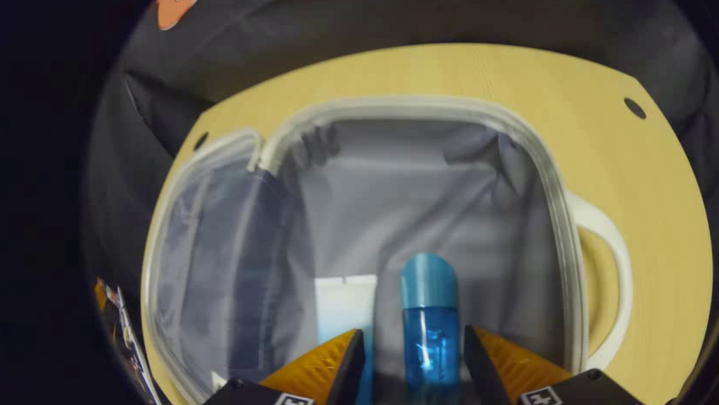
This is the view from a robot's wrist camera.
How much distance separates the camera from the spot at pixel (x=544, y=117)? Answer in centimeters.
27.1
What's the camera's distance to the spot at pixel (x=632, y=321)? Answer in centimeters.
13.3
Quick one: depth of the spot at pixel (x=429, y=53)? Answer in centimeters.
39.9
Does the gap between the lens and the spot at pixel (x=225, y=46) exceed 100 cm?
No
